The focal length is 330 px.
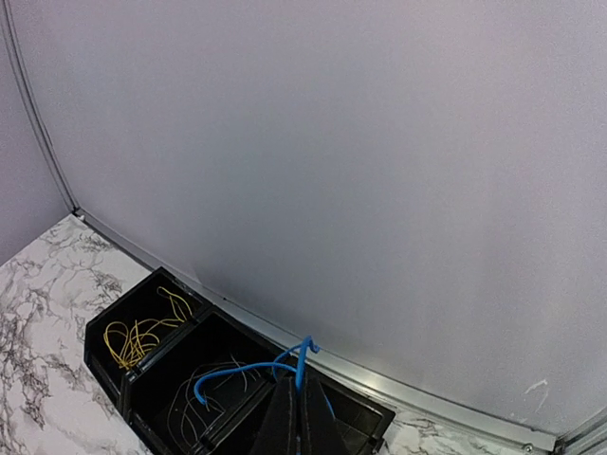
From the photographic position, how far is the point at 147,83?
31.1cm

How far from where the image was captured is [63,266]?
58.8cm

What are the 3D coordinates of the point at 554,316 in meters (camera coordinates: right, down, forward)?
(0.197, 0.069, 0.189)

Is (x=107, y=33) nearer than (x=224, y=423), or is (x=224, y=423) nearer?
(x=224, y=423)

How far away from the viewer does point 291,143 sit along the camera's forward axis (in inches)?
9.83

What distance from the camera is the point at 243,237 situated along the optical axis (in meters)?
0.36

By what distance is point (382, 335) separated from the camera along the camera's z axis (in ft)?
1.05

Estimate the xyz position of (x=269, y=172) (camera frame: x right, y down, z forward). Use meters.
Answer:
(-0.022, -0.045, 0.282)

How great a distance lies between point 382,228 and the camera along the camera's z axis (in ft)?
0.81

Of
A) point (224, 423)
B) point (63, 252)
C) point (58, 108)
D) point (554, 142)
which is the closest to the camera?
point (554, 142)

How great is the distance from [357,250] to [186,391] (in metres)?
0.27

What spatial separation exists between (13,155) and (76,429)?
2.392 feet

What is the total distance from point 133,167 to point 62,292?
1.061 feet

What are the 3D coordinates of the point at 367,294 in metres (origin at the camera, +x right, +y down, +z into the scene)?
(0.067, 0.064, 0.297)

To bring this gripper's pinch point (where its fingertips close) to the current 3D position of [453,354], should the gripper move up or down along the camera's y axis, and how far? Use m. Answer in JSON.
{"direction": "down", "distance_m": 0.074}

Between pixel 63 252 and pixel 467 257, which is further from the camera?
pixel 63 252

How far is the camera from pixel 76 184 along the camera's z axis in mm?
706

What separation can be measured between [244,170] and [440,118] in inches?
7.20

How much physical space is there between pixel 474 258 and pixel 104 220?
748 millimetres

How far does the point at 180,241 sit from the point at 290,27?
1.176 ft

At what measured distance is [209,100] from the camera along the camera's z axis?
0.896 feet

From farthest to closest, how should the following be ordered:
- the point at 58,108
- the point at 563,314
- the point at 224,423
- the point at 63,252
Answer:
the point at 63,252 → the point at 58,108 → the point at 224,423 → the point at 563,314

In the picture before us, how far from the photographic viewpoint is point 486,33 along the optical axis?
13.1cm

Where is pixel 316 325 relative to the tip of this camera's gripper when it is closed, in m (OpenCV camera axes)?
(0.024, 0.069, 0.290)

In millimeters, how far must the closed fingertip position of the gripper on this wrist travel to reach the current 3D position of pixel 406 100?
167

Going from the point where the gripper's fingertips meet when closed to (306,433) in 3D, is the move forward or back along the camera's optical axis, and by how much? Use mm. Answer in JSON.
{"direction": "back", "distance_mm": 28}

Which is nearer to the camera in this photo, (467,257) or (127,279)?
(467,257)
